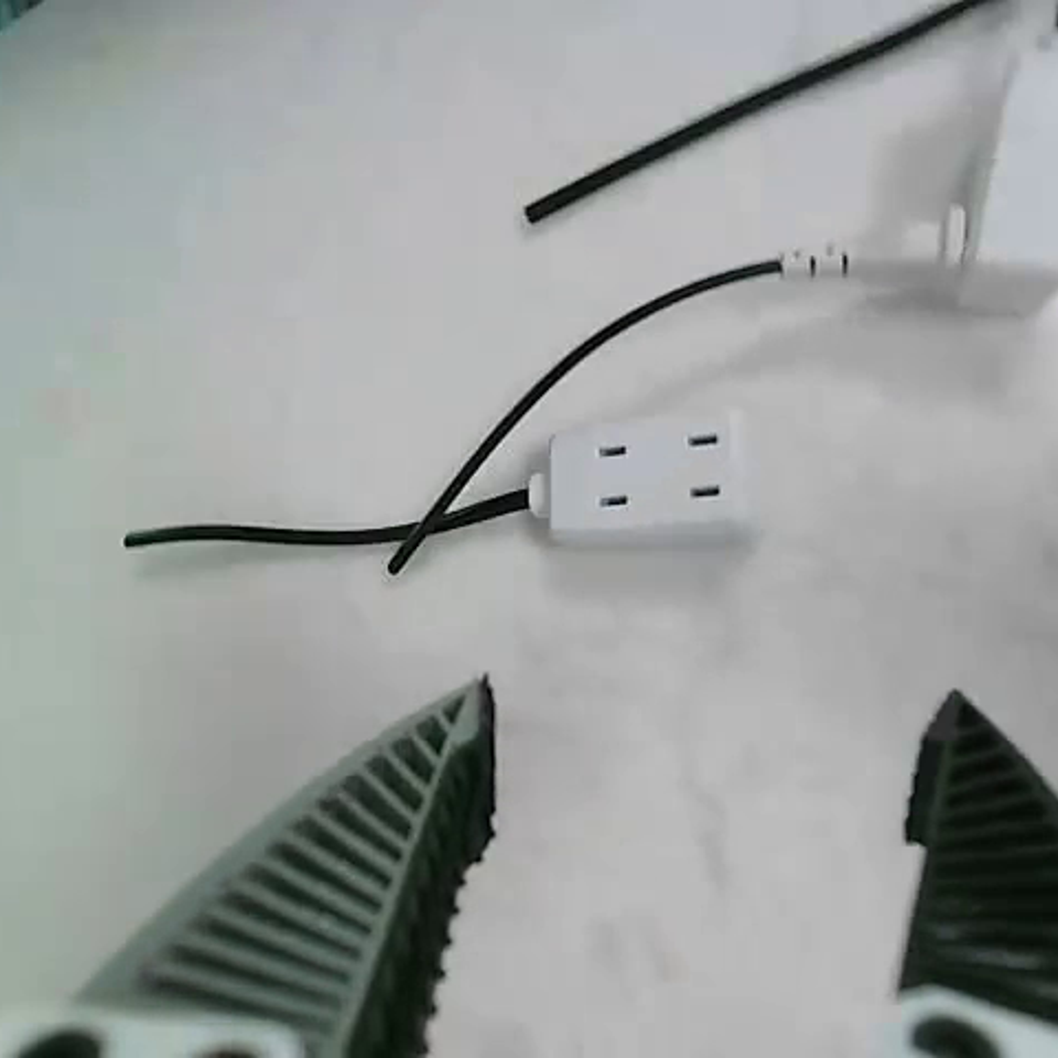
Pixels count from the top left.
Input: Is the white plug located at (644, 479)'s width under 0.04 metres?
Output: yes
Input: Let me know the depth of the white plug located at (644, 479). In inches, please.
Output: about 8.7 inches
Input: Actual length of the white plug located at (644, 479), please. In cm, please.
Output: about 5.1 centimetres
